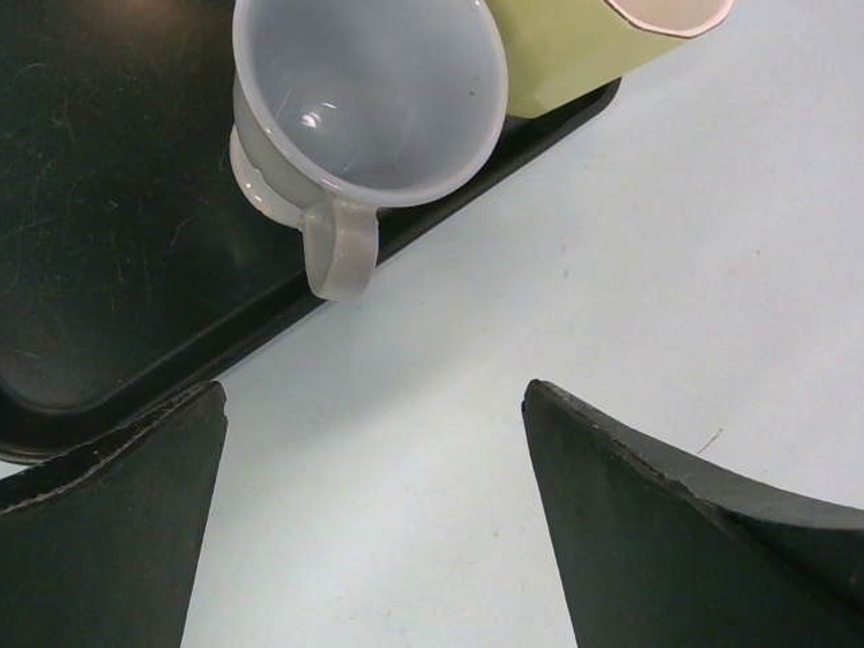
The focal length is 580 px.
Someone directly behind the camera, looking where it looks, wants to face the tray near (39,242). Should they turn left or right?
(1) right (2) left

2

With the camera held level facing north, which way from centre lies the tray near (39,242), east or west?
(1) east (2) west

2

